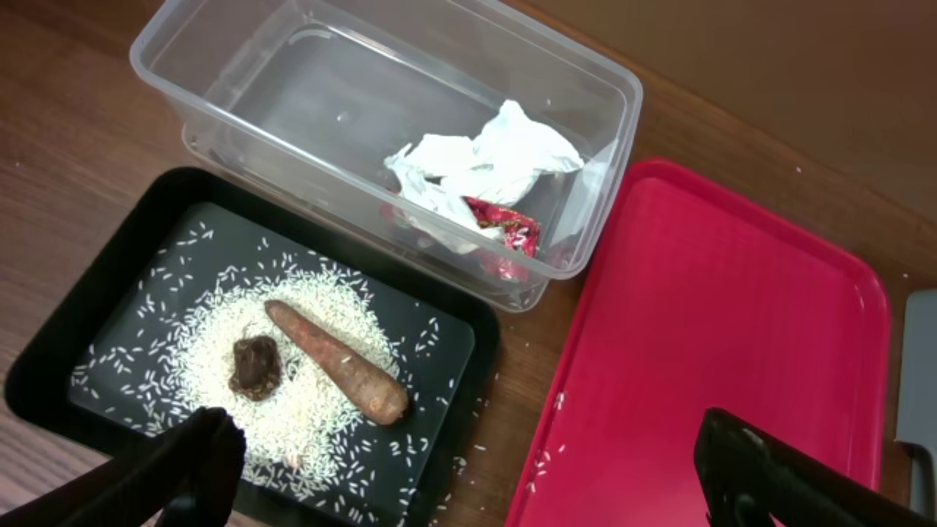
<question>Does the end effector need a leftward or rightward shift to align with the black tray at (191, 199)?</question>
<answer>left</answer>
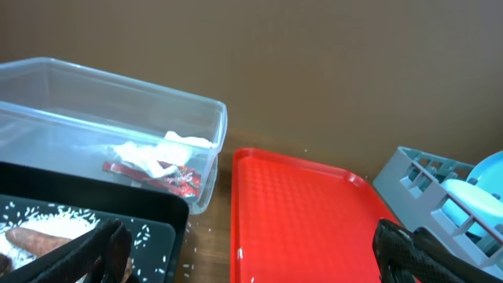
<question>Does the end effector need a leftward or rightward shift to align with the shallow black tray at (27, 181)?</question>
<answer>left</answer>
